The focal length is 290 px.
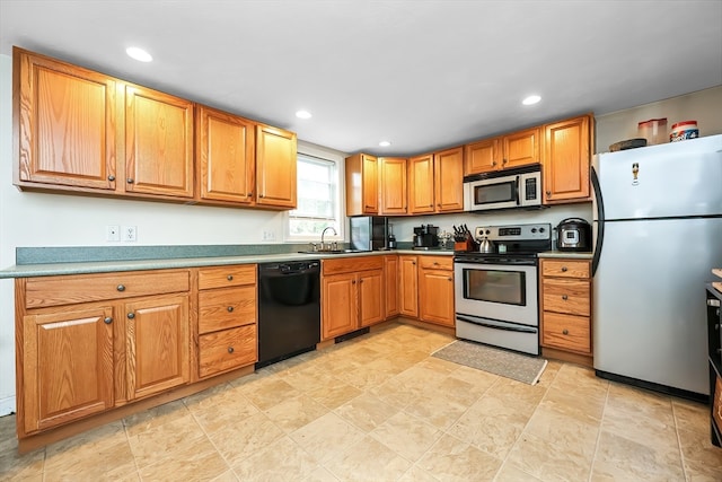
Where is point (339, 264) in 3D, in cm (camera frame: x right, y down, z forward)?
(-23, 24, 303)

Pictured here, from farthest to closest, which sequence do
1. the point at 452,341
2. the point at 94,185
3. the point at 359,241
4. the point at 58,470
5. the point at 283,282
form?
1. the point at 359,241
2. the point at 452,341
3. the point at 283,282
4. the point at 94,185
5. the point at 58,470

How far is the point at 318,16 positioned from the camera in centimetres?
154

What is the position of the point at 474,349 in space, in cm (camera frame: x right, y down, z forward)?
(111, 106, 289)

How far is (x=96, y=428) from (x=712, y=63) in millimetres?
4567

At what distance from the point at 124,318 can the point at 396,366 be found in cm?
197

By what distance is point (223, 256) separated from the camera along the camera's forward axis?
2.72 meters

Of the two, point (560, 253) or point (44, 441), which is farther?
point (560, 253)

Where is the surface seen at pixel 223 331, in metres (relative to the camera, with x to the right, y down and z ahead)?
(-1.02, 0.67, 2.20)

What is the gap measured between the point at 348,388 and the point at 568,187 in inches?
105

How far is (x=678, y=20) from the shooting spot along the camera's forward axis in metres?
1.60

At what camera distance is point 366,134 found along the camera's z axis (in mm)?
3295

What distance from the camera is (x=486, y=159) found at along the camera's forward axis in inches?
129

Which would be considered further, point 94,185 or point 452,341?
point 452,341

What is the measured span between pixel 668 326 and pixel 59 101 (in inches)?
163

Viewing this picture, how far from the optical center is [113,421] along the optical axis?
1.78 metres

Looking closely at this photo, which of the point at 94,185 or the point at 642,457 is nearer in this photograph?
the point at 642,457

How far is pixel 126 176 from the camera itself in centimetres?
202

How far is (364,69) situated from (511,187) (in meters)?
1.98

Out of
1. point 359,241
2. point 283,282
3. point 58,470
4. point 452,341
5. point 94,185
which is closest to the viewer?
point 58,470

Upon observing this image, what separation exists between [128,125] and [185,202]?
646mm

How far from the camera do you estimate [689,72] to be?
2.11 m

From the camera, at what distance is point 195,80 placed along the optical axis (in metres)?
2.13
